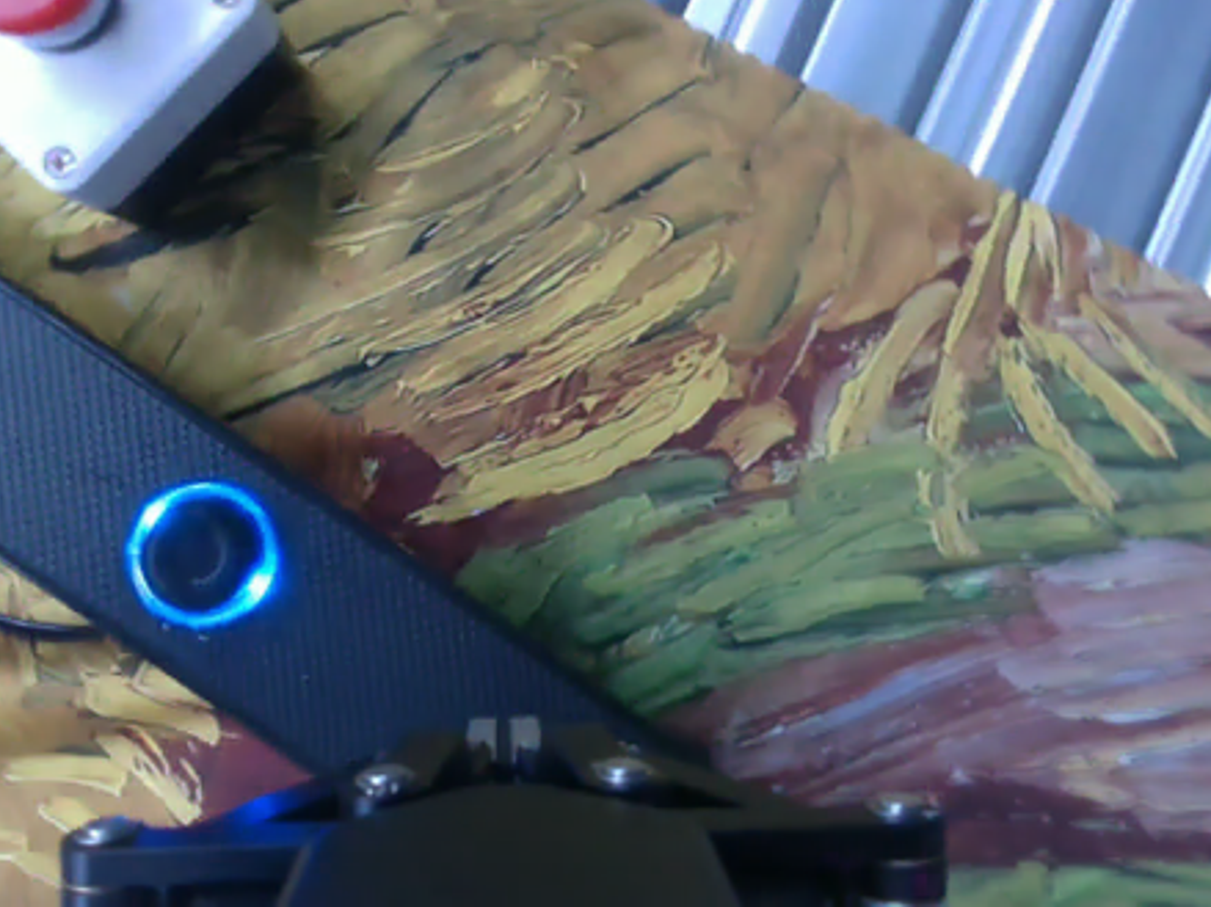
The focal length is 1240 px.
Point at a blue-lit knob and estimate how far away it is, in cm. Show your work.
Pixel: (202, 549)
Opposite edges: (128, 555), (277, 555)
Apparent span = 277 - 128 = 149 px
True span: about 3.6 cm
Distance from the camera = focal length * true span / apparent span = 1240 * 3.6 / 149 = 30.0 cm
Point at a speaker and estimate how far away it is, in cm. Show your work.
Pixel: (111, 492)
Opposite edges: (86, 613), (217, 423)
Apparent span = sqrt((217 - 86)^2 + (613 - 423)^2) = 231 px
True span: about 5.7 cm
Distance from the camera = focal length * true span / apparent span = 1240 * 5.7 / 231 = 30.6 cm
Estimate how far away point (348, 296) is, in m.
0.37
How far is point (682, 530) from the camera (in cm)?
36.9
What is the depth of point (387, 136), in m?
0.37
